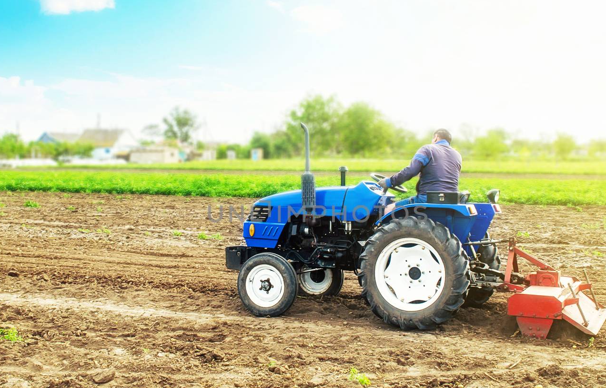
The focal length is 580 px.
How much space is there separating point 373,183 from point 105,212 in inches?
385

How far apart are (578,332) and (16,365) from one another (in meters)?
4.67

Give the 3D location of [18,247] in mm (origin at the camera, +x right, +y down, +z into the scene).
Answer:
(-4768, 897, 9781)

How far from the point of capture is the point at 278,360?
4.50m

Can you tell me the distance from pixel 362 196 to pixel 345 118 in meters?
72.9

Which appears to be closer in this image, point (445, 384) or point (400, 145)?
point (445, 384)

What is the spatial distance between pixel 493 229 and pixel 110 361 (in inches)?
338

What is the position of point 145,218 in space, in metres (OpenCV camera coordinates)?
(-3.47, 0.55, 12.79)

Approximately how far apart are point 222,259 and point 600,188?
54.1 feet

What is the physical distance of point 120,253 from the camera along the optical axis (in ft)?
30.2

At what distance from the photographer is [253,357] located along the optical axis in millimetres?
4551

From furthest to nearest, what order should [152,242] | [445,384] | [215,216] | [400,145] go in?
[400,145]
[215,216]
[152,242]
[445,384]

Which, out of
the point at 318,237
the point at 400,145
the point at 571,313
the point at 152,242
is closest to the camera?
the point at 571,313

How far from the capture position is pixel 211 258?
29.0 feet

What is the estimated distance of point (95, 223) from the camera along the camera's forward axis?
481 inches

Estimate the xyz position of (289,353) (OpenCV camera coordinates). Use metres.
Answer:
(-0.11, 1.28, 4.64)

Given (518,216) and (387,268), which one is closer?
(387,268)

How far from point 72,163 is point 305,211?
74148mm

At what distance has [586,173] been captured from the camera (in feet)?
115

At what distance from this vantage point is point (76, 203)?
52.2ft

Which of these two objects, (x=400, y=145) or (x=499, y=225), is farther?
(x=400, y=145)

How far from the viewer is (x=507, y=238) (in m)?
10.2

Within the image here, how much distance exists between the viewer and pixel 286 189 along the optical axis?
1742 centimetres
